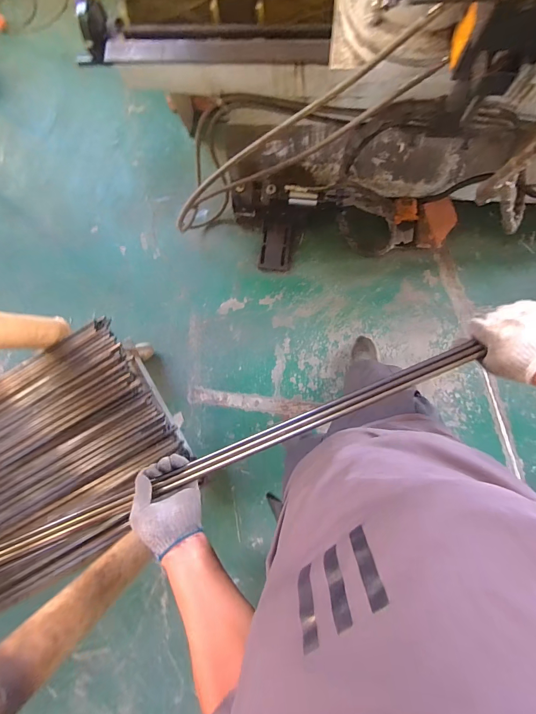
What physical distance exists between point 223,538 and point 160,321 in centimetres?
98.2

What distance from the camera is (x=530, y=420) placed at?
1.394 m

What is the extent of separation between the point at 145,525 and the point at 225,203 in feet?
4.358

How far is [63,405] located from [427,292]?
1.431 meters

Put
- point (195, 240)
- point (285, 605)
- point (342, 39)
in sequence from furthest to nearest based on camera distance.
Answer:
1. point (195, 240)
2. point (342, 39)
3. point (285, 605)

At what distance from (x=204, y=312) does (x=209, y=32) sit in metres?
0.920

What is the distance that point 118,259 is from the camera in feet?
5.083

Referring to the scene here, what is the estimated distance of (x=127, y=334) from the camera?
60.37 inches

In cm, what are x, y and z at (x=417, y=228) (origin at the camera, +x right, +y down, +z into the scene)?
(62.2, -53.5, 140.8)

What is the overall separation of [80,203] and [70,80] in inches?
24.27

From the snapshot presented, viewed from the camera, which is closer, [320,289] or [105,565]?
[105,565]

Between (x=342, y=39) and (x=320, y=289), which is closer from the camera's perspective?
(x=342, y=39)

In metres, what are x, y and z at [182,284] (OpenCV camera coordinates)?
(-0.381, -0.324, 1.507)

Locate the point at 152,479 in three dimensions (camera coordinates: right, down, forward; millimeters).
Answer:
(-195, 206, 570)

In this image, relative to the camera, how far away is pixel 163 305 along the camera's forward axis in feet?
4.973

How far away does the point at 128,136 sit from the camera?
1.528 meters

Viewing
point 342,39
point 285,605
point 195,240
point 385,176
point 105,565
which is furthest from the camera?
point 195,240

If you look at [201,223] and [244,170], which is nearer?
[244,170]

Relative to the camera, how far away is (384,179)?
130.3cm

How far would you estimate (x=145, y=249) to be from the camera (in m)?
1.531

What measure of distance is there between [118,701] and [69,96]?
270.4 cm

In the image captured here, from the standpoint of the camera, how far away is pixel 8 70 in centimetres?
162.3

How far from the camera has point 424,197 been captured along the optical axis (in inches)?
53.19
